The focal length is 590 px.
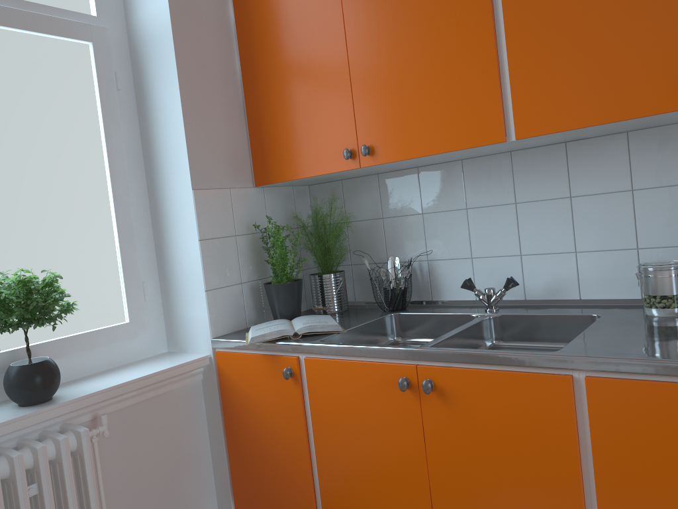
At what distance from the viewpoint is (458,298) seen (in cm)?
226

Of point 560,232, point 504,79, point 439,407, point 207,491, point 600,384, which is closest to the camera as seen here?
point 600,384

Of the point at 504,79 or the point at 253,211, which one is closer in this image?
the point at 504,79

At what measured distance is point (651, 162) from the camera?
1.81 m

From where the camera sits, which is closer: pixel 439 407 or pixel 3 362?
pixel 439 407

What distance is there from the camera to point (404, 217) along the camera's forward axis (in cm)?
237

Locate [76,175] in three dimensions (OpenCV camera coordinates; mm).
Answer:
(-859, -252, 2058)

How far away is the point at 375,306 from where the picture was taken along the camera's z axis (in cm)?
246

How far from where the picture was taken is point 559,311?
1911 millimetres

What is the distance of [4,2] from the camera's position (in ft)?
6.28

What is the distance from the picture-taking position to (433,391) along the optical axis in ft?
5.27

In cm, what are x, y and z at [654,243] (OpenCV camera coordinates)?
(104, -1, 183)

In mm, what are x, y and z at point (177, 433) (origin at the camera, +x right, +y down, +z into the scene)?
(-520, 667, 2116)

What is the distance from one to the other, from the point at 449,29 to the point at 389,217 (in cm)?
84

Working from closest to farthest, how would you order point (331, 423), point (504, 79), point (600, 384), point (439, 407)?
point (600, 384), point (439, 407), point (504, 79), point (331, 423)

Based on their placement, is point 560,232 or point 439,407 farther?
point 560,232

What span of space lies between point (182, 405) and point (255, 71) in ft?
4.27

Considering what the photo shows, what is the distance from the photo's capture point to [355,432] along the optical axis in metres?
1.79

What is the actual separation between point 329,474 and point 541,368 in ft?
2.65

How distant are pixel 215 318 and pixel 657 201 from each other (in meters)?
1.53

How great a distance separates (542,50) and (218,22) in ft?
4.12

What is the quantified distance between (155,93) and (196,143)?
0.84 ft

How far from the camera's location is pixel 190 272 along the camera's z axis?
2.19 metres
